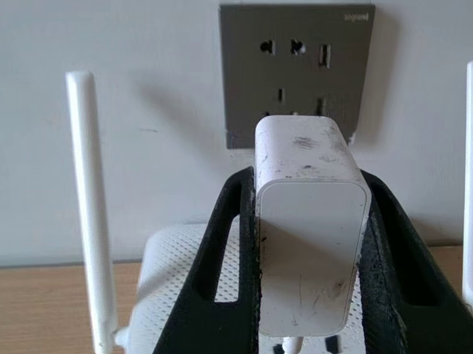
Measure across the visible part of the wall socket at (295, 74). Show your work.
Real size ≈ 8.7 cm
Edge pixels: (222, 77), (365, 73)
Size in the image = √((365 - 222)² + (77 - 73)²) = 143 px
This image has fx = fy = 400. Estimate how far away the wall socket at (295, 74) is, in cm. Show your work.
Distance = focal length × real size / size in the image = 400 × 8.7 / 143 = 24.3 cm
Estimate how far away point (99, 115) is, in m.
0.254
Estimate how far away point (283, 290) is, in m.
0.119
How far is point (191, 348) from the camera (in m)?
0.074
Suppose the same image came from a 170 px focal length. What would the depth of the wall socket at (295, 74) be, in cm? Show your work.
Distance = focal length × real size / size in the image = 170 × 8.7 / 143 = 10.3 cm
